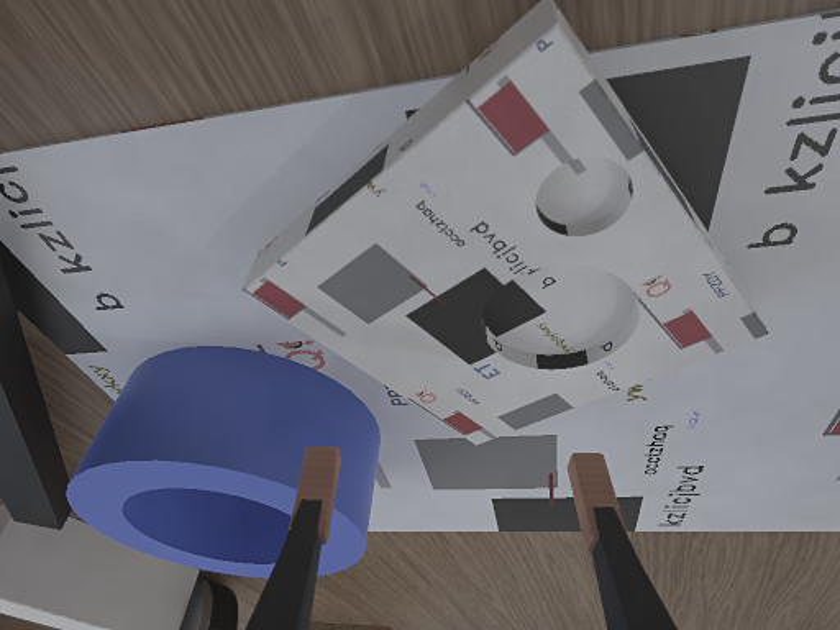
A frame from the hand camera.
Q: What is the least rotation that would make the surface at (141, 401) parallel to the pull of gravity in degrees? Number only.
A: 0
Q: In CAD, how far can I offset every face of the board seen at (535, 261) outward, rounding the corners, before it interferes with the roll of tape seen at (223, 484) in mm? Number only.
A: 33
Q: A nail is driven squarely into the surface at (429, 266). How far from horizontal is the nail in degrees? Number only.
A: 90
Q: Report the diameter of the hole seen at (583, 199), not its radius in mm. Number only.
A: 22
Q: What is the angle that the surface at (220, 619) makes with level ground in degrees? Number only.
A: 76
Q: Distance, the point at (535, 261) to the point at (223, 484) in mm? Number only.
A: 127
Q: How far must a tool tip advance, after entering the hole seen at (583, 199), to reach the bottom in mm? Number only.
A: 4
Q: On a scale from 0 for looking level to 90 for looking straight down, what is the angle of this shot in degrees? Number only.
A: 43
